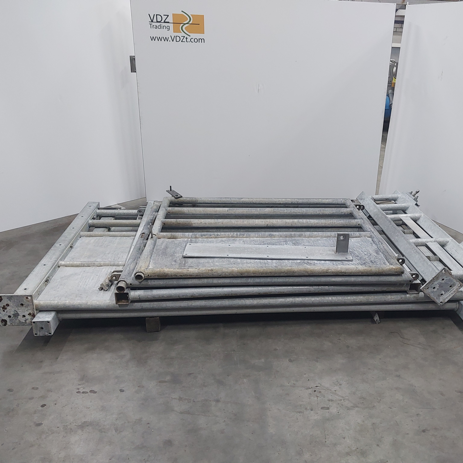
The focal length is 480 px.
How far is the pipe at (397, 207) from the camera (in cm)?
418.4
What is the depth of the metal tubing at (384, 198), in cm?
444.0
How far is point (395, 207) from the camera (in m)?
4.157
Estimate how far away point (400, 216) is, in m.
4.102
